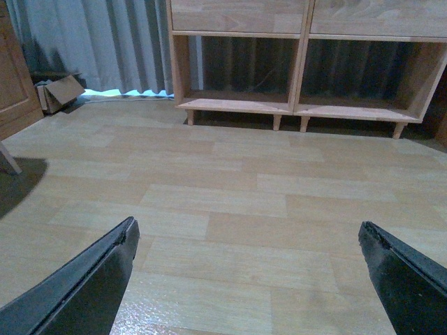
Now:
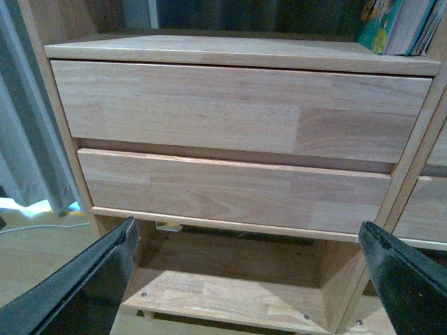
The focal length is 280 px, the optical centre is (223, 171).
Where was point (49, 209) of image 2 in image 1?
hidden
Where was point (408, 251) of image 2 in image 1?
on the gripper
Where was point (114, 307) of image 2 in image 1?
on the gripper
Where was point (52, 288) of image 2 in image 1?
on the gripper
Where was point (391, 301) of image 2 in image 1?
on the gripper
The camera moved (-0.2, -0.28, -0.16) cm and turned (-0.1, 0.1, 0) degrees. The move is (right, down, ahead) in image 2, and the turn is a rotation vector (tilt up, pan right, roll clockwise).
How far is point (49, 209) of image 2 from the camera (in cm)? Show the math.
Match in image 1: hidden, so can't triangulate
Estimated depth ≈ 127.9 cm
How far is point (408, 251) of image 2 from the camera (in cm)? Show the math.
Match in image 1: it moves with the camera, so can't triangulate
Estimated depth ≈ 8.1 cm
